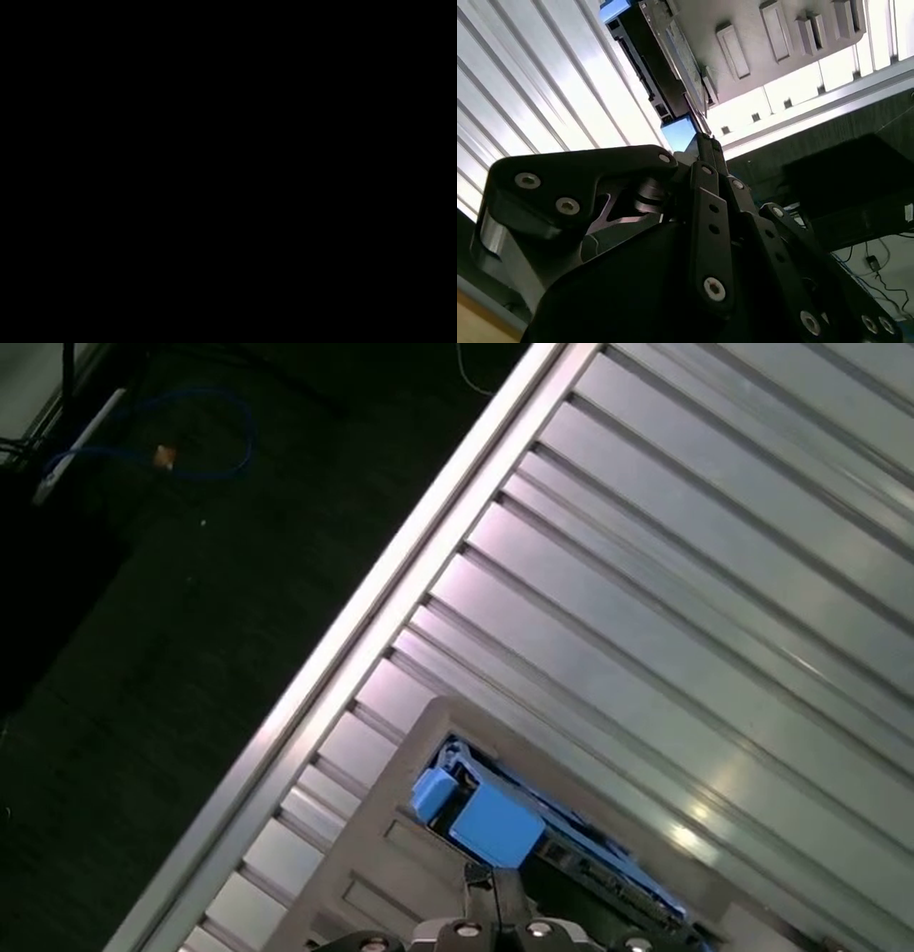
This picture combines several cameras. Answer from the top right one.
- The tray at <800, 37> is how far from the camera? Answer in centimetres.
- Approximately 28.2 centimetres.
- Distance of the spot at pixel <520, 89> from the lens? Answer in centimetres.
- I'd say 33.0 centimetres.
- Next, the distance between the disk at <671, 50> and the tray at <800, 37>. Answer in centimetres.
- Close to 17.1 centimetres.
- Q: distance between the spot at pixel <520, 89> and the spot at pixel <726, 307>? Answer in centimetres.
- Around 35.8 centimetres, point to point.
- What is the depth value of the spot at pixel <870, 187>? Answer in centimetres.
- That's 100.3 centimetres.
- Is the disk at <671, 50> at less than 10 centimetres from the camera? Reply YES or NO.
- NO
